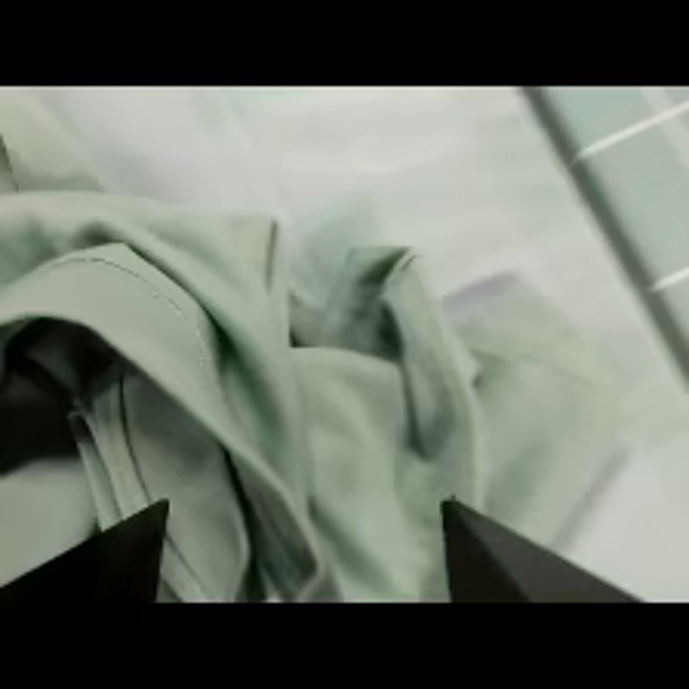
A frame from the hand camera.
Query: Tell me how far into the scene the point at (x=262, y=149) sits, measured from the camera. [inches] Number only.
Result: 10
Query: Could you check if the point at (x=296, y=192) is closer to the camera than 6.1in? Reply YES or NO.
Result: NO
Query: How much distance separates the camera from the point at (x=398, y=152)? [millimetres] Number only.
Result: 253
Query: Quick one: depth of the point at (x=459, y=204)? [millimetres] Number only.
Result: 252
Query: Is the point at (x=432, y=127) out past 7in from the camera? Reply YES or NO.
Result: YES
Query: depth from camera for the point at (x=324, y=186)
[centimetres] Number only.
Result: 25
